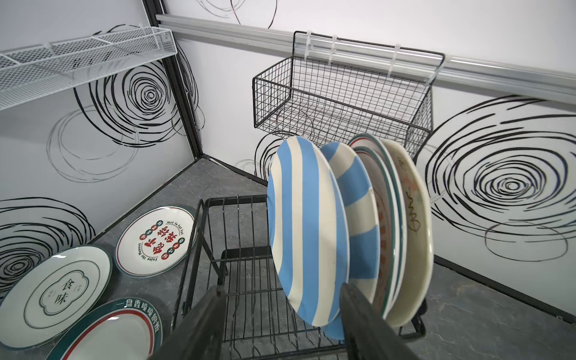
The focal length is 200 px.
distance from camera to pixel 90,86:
491 mm.
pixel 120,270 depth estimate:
477 mm.
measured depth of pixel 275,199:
237 mm.
